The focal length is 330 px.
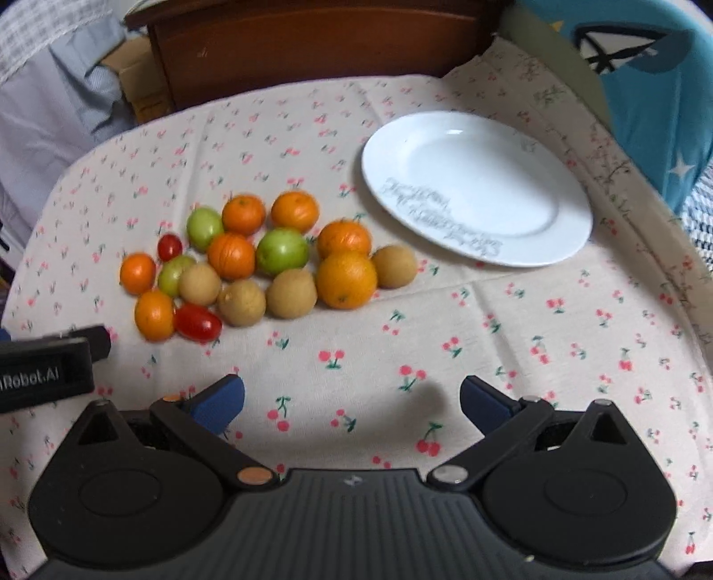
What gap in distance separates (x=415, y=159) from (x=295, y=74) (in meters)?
0.24

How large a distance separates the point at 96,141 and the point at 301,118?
17.35 inches

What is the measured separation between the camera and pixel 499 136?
0.935ft

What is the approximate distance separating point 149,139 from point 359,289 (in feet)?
1.09

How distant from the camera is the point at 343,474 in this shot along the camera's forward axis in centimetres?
5.7

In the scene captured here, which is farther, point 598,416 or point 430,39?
point 430,39

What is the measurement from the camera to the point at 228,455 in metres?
0.06

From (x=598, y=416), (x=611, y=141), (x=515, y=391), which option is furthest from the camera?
(x=611, y=141)

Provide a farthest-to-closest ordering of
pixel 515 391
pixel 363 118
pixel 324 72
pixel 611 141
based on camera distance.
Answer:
pixel 324 72 > pixel 363 118 > pixel 611 141 > pixel 515 391

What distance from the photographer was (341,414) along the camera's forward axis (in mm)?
162

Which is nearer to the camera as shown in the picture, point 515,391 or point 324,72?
point 515,391

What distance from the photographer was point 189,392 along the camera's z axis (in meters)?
0.17

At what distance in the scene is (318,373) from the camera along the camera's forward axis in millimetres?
174

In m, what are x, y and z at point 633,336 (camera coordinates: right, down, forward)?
(0.207, 0.027, 0.177)

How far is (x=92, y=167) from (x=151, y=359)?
0.997 feet

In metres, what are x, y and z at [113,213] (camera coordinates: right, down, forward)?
(-0.226, -0.082, 0.248)

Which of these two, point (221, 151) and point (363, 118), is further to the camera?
point (363, 118)

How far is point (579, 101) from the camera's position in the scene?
8.35 inches

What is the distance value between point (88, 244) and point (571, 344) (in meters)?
0.39

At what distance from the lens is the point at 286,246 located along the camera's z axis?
0.623 ft

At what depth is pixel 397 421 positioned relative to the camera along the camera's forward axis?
6.28 inches

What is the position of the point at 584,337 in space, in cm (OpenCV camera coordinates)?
(15.4, 2.5, 18.0)

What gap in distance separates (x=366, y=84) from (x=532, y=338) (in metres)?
0.34
